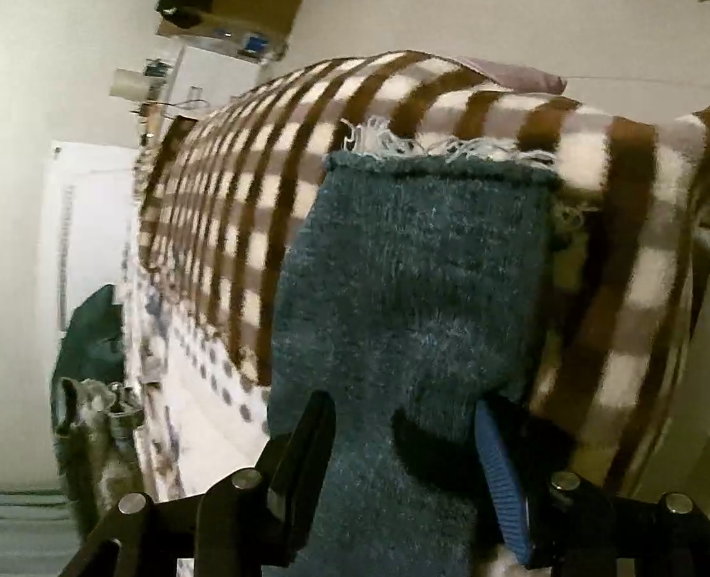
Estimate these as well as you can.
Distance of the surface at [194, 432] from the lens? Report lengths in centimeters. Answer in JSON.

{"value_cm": 24.4}

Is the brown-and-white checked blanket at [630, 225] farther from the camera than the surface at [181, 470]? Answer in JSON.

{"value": false}

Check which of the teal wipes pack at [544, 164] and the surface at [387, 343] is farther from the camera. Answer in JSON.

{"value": null}

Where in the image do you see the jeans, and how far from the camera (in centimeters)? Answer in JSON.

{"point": [405, 315], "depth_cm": 10.5}

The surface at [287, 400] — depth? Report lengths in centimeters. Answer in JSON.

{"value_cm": 13.7}

